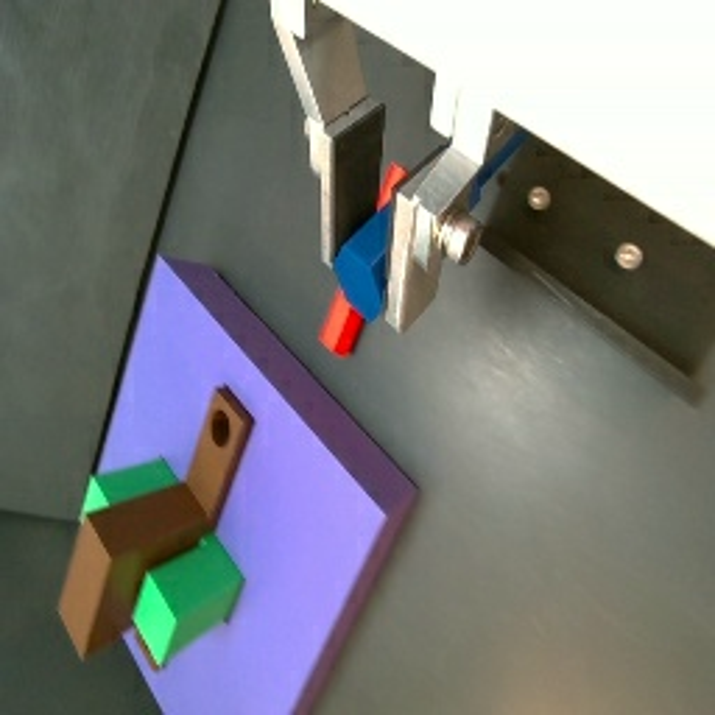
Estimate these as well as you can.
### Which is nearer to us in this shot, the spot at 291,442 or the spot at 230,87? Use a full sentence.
In the depth comparison of the spot at 291,442 and the spot at 230,87, the closer one is the spot at 291,442.

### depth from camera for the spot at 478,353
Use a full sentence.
The image puts the spot at 478,353 at a depth of 27.0 centimetres.

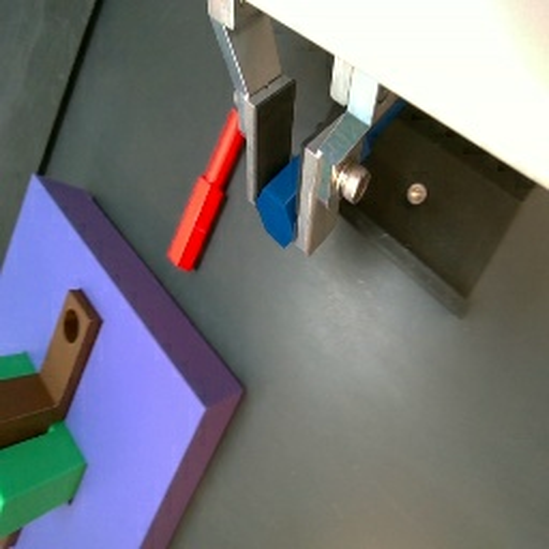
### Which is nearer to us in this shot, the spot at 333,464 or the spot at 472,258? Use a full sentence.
In the depth comparison of the spot at 333,464 and the spot at 472,258, the closer one is the spot at 472,258.

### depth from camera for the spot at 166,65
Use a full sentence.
The image puts the spot at 166,65 at a depth of 30.4 centimetres.

